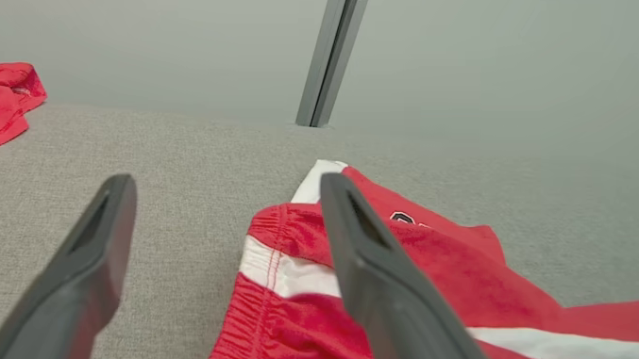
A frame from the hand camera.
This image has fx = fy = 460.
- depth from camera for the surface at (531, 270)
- ~36.2cm.
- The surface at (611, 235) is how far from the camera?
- ~45.2cm.
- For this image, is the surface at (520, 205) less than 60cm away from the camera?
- Yes.
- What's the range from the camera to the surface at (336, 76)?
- ~80.0cm.
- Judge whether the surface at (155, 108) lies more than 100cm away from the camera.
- No.
